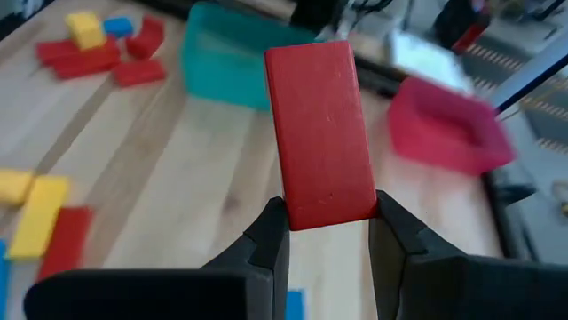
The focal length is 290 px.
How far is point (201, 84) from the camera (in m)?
0.378
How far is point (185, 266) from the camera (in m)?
0.283
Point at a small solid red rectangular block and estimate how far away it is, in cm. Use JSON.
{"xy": [137, 72], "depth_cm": 37.1}
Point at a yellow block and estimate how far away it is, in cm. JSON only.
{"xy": [50, 187], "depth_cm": 26.8}
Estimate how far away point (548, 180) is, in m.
2.025
